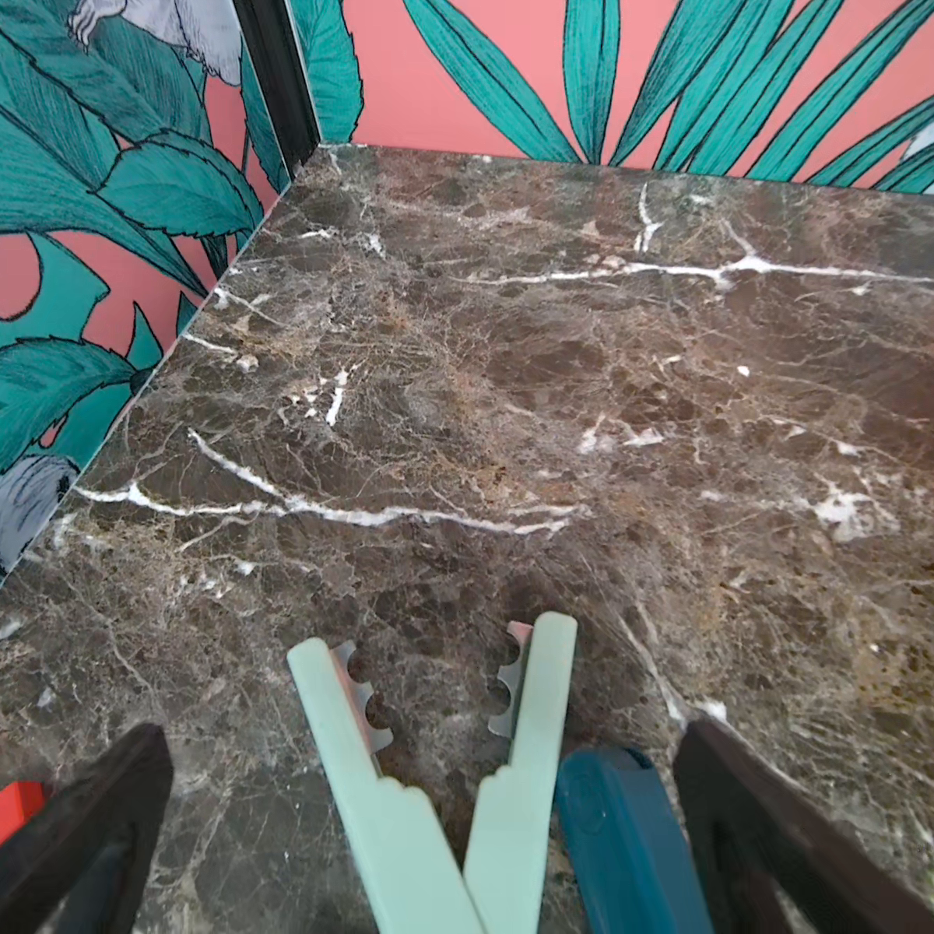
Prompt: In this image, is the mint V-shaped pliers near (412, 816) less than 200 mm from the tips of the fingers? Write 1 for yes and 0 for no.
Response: 1

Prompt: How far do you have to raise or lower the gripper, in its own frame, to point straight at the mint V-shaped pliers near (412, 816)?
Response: down by 102 mm

